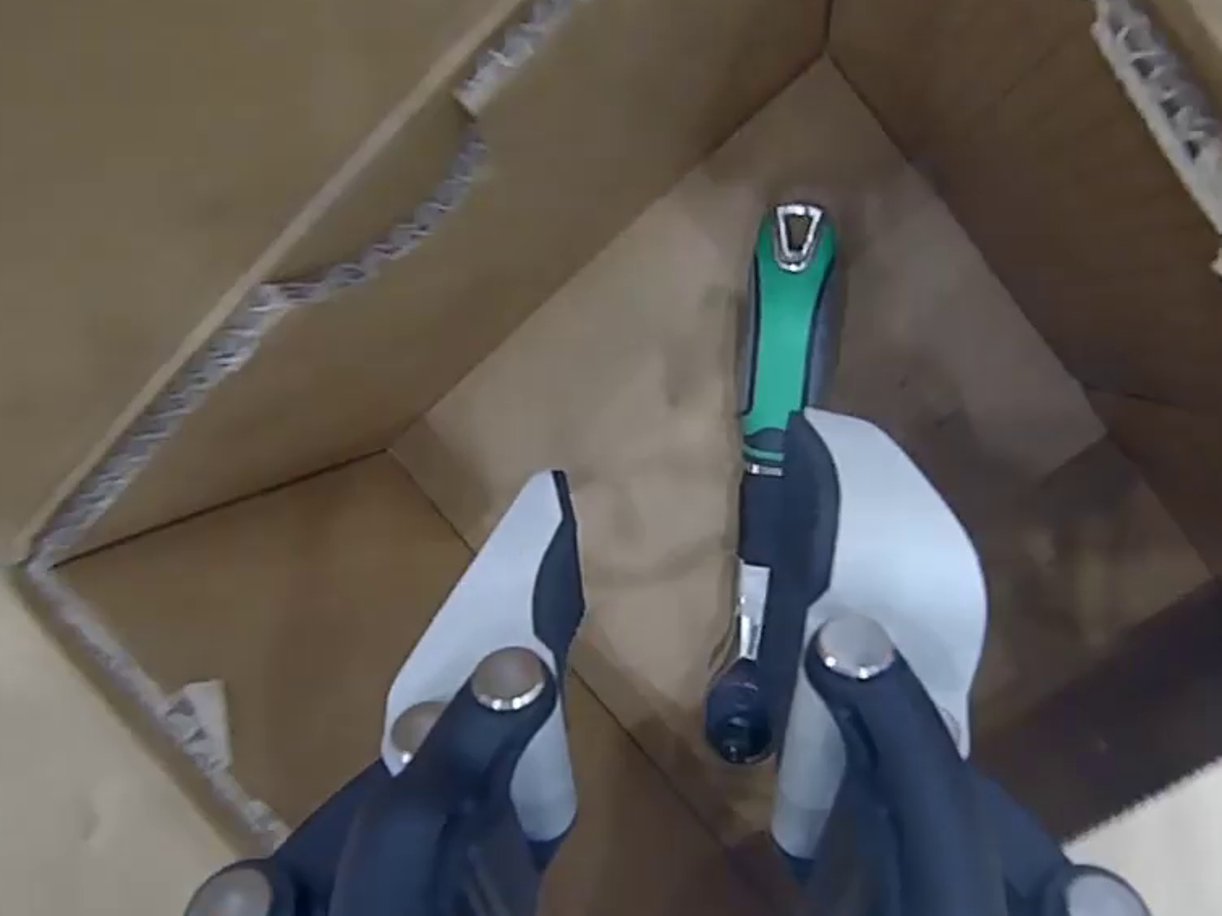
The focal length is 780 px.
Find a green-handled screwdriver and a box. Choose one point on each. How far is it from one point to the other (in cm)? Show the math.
Green-handled screwdriver: at (795, 272), depth ≈ 25.5 cm
Box: at (263, 76), depth ≈ 10.7 cm
Difference across the image ≈ 9.1 cm
Depth difference = 25.5 - 10.7 = 14.8 cm
Distance = √(difference across the image² + depth difference²) = √(9.1² + 14.8²) = 17.4 cm
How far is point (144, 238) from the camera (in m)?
0.12
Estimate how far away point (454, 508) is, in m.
0.31
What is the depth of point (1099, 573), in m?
0.29
